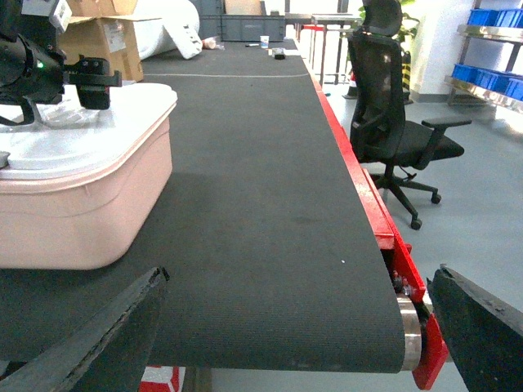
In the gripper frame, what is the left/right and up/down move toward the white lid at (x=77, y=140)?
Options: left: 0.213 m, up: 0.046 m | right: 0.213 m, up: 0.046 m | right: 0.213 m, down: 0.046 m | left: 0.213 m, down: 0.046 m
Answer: left: 0.213 m, down: 0.046 m
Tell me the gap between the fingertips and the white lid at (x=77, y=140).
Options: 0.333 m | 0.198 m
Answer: 0.333 m
